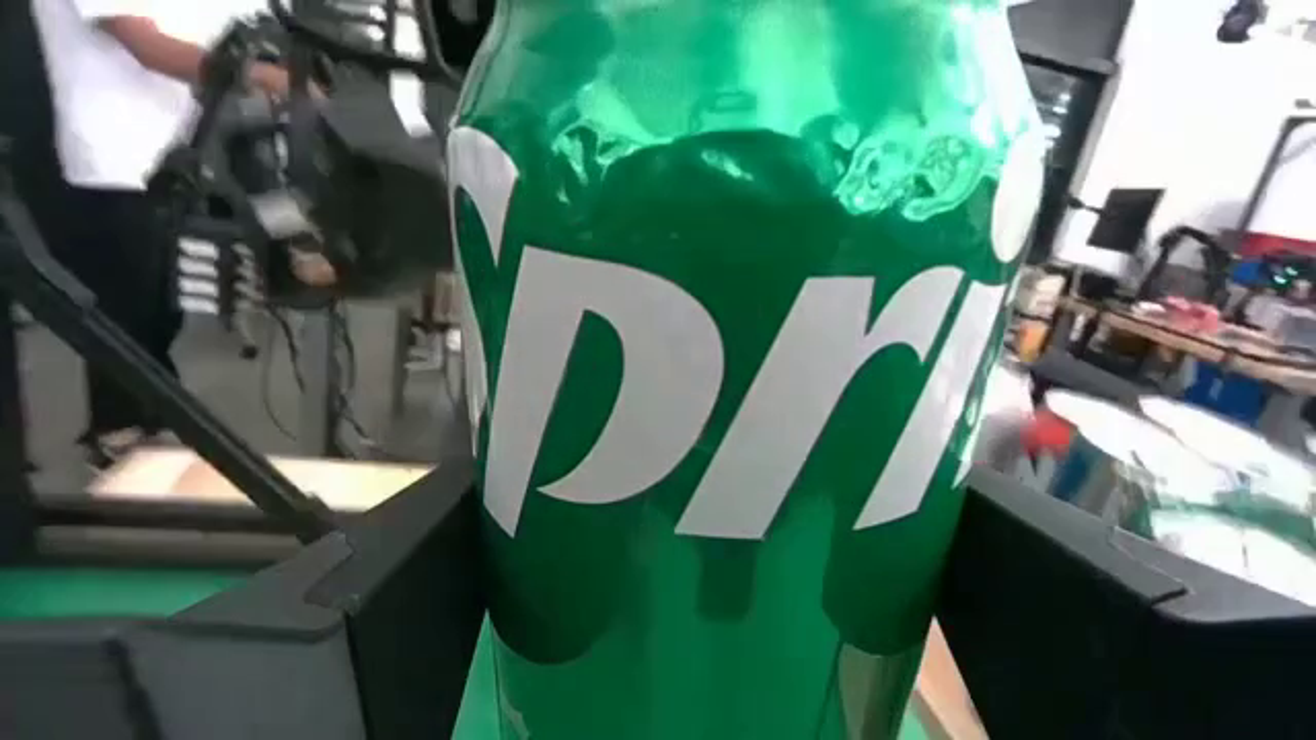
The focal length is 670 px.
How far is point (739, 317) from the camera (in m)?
0.062
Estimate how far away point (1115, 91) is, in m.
3.726
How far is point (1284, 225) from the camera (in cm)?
332.8
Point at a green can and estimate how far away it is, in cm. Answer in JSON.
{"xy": [747, 165], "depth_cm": 5.8}
